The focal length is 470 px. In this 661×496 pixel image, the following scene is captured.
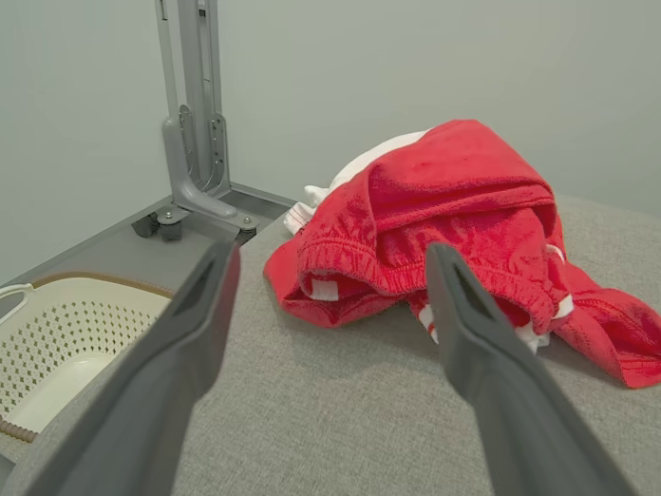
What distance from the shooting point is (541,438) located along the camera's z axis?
67 millimetres

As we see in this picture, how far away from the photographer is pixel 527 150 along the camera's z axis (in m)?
0.76

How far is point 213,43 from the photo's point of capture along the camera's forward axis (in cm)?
91.2

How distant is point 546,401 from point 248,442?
0.20 metres

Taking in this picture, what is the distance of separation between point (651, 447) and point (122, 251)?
0.93 metres

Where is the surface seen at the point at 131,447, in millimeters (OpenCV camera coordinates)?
(-27, 27, 62)

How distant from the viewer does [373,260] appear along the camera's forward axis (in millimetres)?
243

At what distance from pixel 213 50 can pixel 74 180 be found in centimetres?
38.2

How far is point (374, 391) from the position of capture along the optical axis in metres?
0.26

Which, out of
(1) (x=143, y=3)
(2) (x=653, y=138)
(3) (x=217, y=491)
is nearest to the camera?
(3) (x=217, y=491)

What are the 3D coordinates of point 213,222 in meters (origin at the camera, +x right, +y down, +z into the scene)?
(-0.252, -0.055, 0.984)

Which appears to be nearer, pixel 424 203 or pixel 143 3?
pixel 424 203

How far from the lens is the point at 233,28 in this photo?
890mm

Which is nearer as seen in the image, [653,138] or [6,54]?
[6,54]

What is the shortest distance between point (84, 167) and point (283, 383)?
676 mm

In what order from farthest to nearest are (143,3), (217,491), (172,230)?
1. (172,230)
2. (143,3)
3. (217,491)

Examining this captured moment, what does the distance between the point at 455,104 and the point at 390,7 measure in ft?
0.63

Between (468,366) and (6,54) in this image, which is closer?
(468,366)

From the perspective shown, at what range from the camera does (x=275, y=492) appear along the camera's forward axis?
0.728 feet

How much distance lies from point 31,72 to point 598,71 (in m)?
0.82

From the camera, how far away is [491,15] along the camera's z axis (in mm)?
689

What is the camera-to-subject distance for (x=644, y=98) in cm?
65.4

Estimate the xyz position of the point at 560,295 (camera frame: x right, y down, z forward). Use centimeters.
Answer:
(11.6, 2.3, 23.6)
